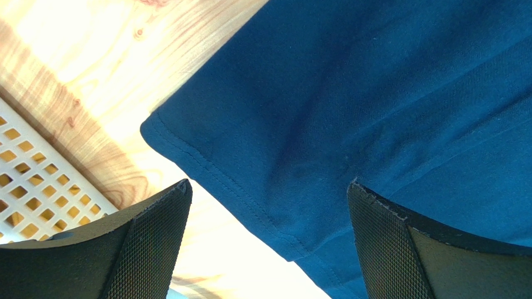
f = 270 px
Going by the picture, should the white perforated basket at pixel <52, 202> be shifted right or left to make it less off-centre?
(A) right
(B) left
A

Is the navy cloth at pixel <370, 91> closest to the right or left edge of the photo?
(A) left
(B) right
B

